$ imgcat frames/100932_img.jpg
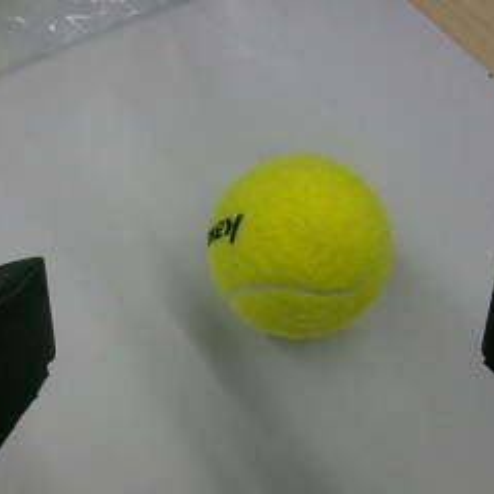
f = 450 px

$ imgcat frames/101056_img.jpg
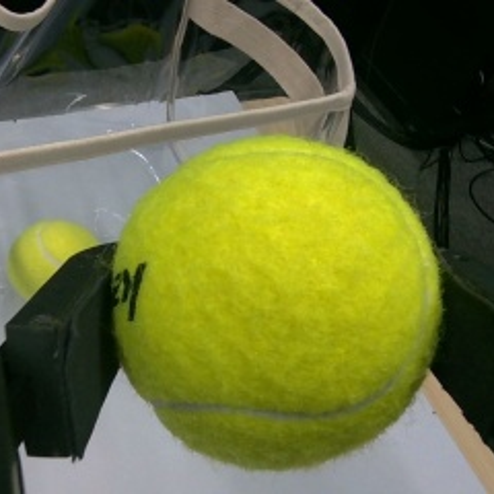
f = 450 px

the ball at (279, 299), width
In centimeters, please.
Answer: 6.0
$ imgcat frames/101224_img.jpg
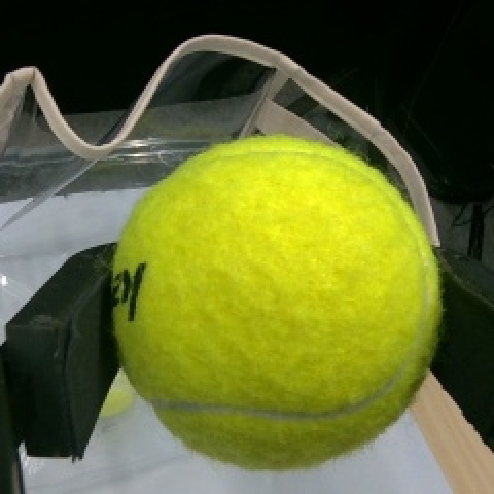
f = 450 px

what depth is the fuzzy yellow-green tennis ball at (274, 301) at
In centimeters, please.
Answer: 7.0
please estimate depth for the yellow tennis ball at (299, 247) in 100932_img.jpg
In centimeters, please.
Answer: 12.9
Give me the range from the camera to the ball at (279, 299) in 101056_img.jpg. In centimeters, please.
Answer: 7.1
